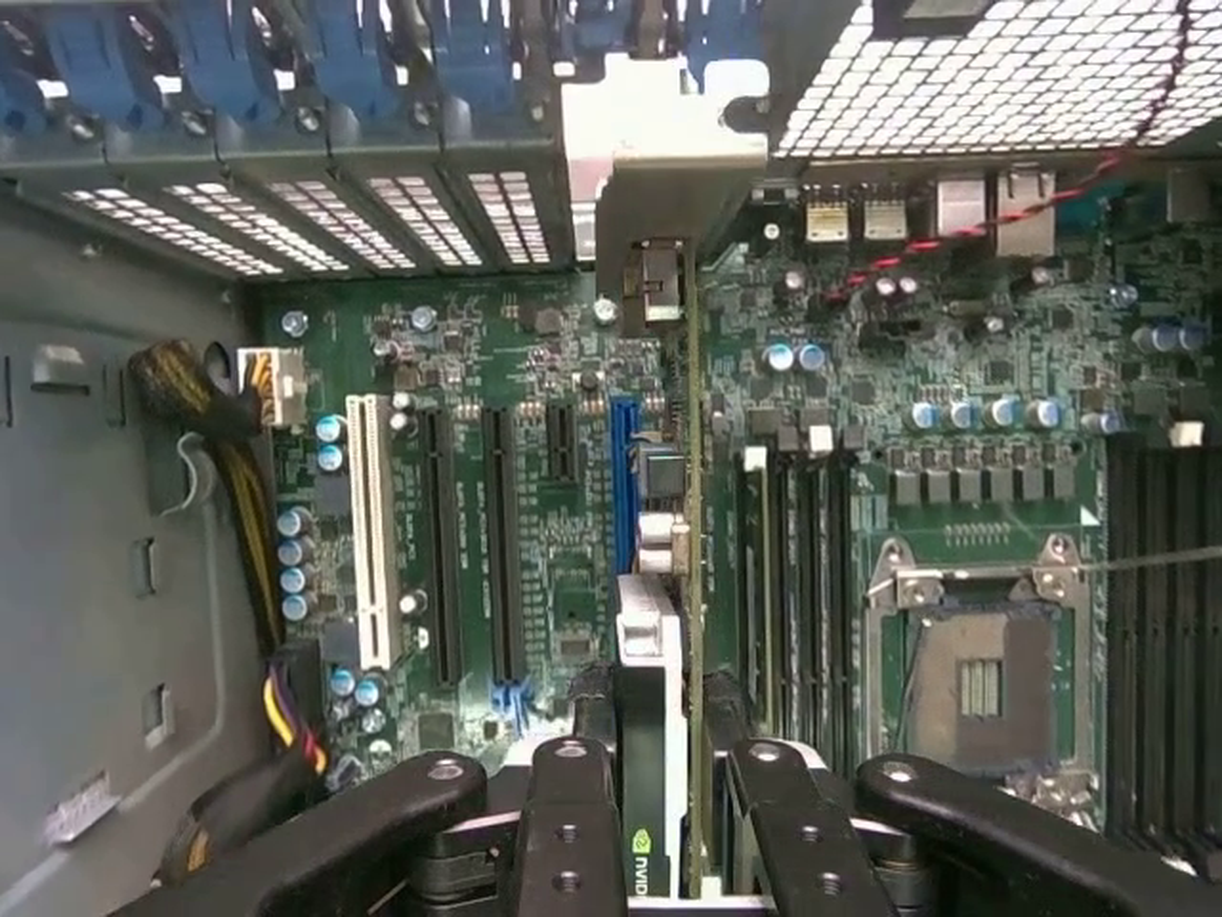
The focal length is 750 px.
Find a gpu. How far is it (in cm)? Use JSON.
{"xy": [650, 650], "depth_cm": 13.6}
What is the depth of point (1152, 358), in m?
0.24
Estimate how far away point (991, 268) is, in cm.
24.2
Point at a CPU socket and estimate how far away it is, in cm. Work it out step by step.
Location: (978, 669)
Endpoints: (864, 658), (1088, 654)
Apparent size = √((1088 - 864)² + (658 - 654)²) = 224 px
Actual size ≈ 7.6 cm
Distance = focal length × actual size / apparent size = 750 × 7.6 / 224 = 25.4 cm
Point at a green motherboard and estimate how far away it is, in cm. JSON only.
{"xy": [476, 346], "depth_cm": 24.3}
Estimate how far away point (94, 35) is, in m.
0.12
